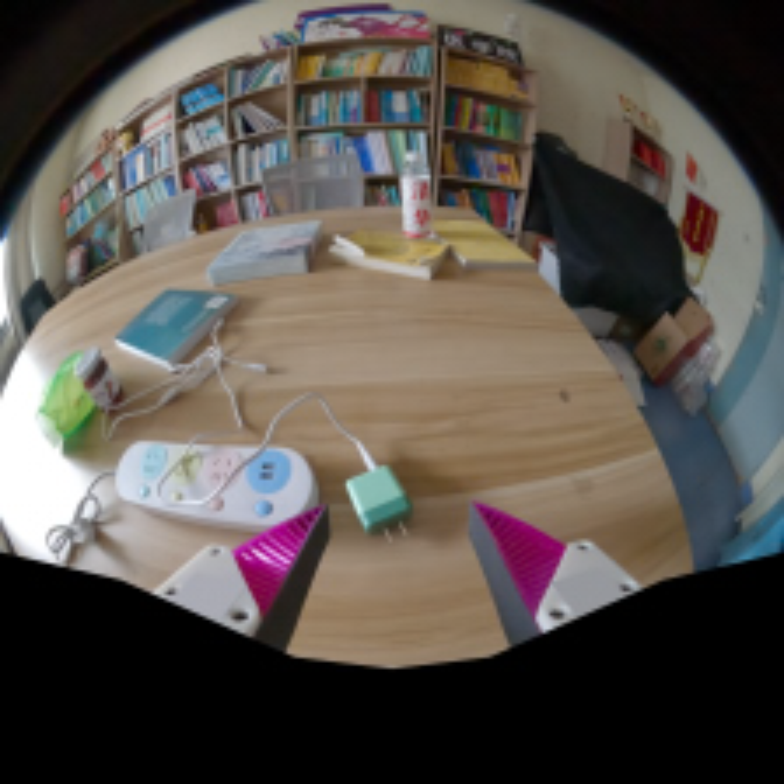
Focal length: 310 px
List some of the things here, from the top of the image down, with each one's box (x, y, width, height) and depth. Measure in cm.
white bottle: [399, 150, 31, 88], 50.1 cm
gray chair: [262, 154, 102, 60], 114.4 cm
gray chair: [144, 189, 52, 63], 131.5 cm
open yellow book: [434, 220, 102, 50], 59.6 cm
thick gray book: [206, 220, 116, 67], 52.0 cm
open yellow book: [329, 231, 119, 49], 54.5 cm
teal book: [116, 290, 122, 81], 40.5 cm
white cable: [102, 318, 164, 123], 34.4 cm
green charger: [346, 466, 67, 66], 22.6 cm

